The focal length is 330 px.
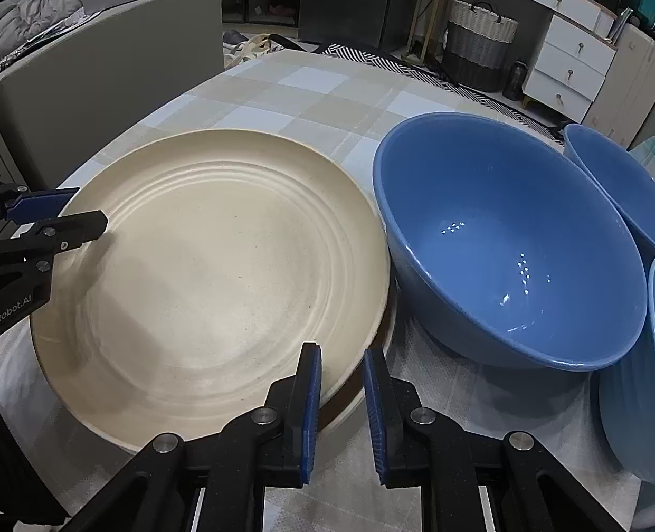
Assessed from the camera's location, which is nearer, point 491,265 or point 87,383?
point 87,383

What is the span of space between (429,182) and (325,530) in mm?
200

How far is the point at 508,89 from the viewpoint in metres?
1.29

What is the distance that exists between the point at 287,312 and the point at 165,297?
2.78 inches

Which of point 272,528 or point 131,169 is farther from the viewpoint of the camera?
point 131,169

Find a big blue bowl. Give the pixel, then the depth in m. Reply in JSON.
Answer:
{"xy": [509, 236], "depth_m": 0.200}

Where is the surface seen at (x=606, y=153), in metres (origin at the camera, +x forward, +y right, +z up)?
(0.226, 0.285, 0.120)

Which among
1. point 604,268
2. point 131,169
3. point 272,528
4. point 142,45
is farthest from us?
point 142,45

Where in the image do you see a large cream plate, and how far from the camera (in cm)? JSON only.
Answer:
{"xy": [218, 269], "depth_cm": 17.4}

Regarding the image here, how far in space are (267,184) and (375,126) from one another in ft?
0.56

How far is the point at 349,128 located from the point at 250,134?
137mm

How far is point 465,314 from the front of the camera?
0.334ft

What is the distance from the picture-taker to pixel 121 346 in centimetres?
14.4

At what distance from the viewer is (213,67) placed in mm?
529

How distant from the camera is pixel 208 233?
0.608ft

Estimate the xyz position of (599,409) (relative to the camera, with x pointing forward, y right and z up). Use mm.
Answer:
(151, 191, -101)

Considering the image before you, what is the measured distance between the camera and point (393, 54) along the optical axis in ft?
4.78

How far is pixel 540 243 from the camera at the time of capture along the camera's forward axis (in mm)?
191

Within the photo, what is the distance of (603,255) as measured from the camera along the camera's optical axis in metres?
0.15
